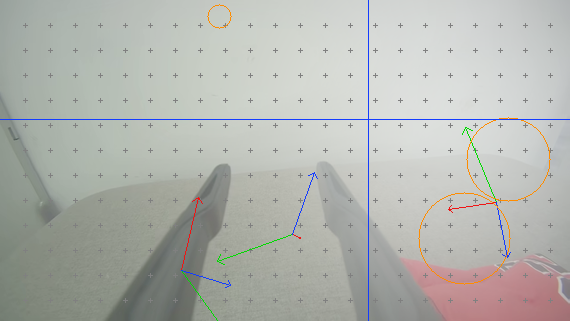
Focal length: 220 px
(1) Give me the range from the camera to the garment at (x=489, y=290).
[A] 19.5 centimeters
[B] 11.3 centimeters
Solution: A
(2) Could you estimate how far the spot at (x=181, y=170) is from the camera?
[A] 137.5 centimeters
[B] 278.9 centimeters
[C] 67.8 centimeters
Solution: C
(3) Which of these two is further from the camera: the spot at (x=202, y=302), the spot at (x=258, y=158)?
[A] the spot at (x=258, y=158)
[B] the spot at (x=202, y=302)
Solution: A
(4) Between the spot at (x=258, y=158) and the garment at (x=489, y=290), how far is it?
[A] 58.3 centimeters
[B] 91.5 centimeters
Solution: A
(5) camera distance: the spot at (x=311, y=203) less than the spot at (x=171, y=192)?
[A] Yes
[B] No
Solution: A
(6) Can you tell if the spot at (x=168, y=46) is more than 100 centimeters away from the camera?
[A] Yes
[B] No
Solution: B
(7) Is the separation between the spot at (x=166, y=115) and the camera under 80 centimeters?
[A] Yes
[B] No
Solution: A
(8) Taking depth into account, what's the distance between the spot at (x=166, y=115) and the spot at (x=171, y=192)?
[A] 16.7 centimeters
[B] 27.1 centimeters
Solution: B
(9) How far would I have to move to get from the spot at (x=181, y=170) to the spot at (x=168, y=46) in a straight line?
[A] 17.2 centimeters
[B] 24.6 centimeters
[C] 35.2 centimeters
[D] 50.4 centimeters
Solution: C
